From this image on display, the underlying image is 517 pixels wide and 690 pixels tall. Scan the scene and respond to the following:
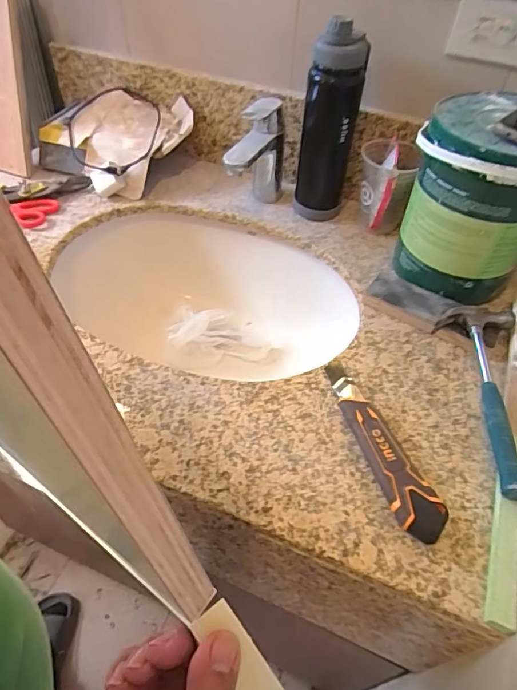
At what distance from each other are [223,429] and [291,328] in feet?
1.309

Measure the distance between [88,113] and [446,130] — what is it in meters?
0.581

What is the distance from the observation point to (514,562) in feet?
1.343

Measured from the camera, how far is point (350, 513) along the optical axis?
0.446m

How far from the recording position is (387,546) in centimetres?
42.6

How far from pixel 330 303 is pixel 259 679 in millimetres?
676

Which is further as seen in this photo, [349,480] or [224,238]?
[224,238]

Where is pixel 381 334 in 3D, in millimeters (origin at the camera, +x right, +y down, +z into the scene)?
(161, -14, 603)

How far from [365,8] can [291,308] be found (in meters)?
0.460

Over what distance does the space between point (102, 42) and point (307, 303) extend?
583 mm

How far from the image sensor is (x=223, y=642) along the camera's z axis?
0.232 meters

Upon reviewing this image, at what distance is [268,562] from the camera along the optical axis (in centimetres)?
49.8

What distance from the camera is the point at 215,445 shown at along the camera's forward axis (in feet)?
1.598

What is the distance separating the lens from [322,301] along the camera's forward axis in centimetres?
85.2

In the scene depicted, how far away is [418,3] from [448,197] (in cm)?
27.2

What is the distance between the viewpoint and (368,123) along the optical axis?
697mm

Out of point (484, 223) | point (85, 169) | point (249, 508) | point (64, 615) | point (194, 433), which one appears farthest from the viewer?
point (64, 615)

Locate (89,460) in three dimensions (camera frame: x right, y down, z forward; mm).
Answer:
(-55, 38, 151)

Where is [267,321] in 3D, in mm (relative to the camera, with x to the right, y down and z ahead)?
(17, -45, 865)

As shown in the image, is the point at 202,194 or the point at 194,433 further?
the point at 202,194

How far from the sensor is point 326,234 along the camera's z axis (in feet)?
2.428

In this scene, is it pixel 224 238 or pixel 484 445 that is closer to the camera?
pixel 484 445

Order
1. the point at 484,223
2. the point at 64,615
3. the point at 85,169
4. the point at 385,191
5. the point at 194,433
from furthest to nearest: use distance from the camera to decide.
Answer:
the point at 64,615
the point at 85,169
the point at 385,191
the point at 484,223
the point at 194,433
